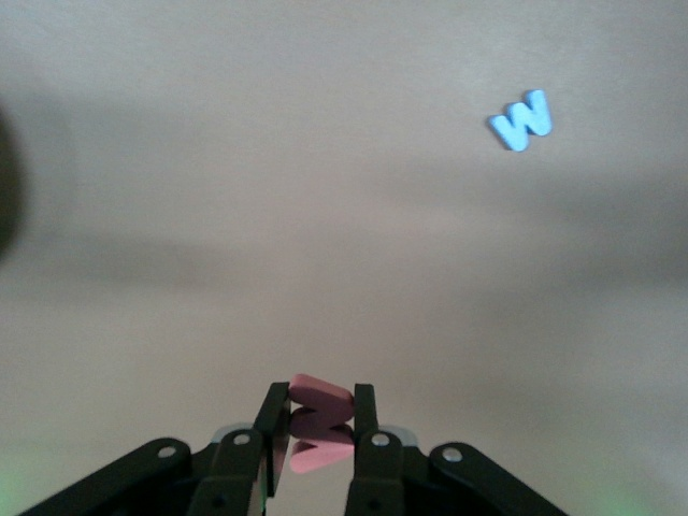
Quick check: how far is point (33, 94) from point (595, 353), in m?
0.490 metres
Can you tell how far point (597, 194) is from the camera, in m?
0.325 metres
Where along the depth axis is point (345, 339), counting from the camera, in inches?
14.1 inches
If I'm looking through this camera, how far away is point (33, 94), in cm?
27.0 centimetres
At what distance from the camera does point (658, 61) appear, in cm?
29.1 centimetres
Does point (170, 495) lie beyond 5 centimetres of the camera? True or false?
true
